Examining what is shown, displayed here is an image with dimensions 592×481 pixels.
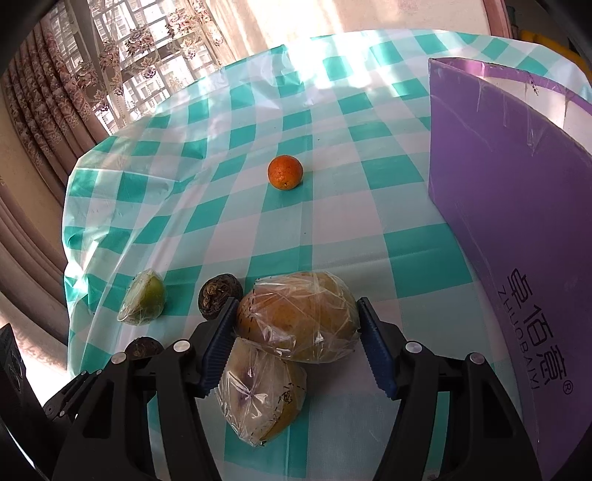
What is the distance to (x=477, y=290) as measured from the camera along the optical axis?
0.113m

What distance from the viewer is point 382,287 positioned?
0.142 meters

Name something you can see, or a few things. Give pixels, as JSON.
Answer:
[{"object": "purple box", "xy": [518, 207]}]

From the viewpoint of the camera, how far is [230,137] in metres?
0.417

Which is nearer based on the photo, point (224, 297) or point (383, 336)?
point (383, 336)

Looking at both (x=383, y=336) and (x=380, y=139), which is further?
(x=380, y=139)

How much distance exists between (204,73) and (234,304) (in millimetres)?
1495

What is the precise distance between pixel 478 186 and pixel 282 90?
1.472ft

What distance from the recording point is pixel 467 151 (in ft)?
0.298

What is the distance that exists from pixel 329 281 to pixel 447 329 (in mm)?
82

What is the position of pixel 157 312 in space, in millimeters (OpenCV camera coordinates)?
(-129, 62, 174)

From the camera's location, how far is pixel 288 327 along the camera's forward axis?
0.273ft

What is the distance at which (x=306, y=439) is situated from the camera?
94 millimetres

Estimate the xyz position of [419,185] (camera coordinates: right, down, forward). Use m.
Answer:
(0.115, -0.057, 0.188)

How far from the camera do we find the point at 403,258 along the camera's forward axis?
14.9cm

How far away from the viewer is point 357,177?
0.727ft

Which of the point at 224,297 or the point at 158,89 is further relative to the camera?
the point at 158,89
